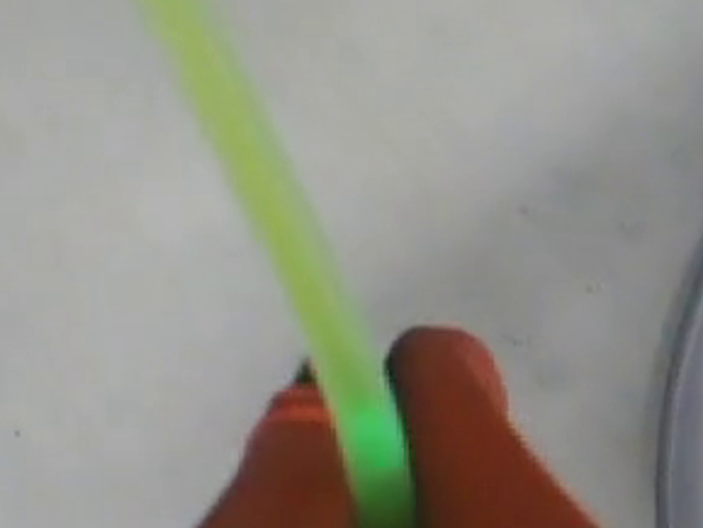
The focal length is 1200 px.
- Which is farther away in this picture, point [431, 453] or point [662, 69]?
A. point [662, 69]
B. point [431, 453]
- A
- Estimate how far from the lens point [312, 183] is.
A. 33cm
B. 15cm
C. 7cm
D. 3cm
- A
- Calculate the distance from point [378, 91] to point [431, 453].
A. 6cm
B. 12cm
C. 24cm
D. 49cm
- C
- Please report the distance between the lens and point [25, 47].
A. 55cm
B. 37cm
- B
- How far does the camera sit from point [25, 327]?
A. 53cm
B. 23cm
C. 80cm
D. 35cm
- D
